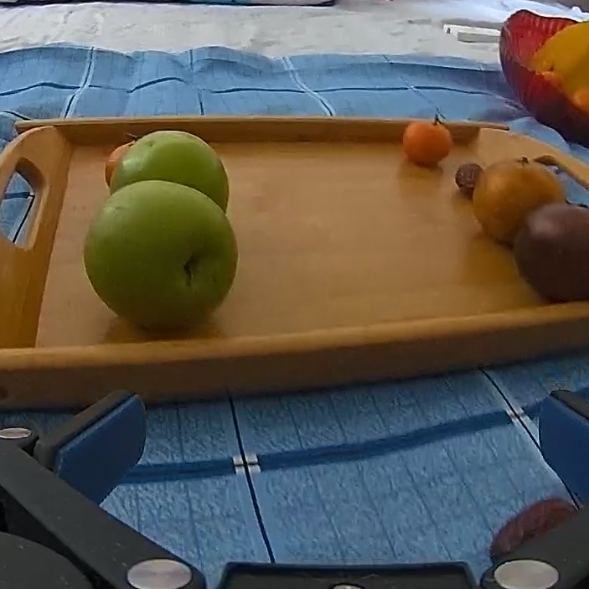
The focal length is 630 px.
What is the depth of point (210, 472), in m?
0.192
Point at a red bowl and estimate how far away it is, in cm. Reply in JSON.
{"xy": [518, 38], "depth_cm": 61.2}
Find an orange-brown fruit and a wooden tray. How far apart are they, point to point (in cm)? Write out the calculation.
Orange-brown fruit: at (514, 198), depth ≈ 32.5 cm
Wooden tray: at (350, 252), depth ≈ 31.9 cm
Difference in the image plane ≈ 9.1 cm
Depth difference = 32.5 − 31.9 = 0.6 cm
Straight-line distance = √(difference in the image plane² + depth difference²) = √(9.1² + 0.6²) = 9.1 cm
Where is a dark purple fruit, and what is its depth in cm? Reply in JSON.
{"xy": [578, 252], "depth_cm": 27.2}
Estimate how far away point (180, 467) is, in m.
0.192
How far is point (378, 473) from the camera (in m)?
0.203
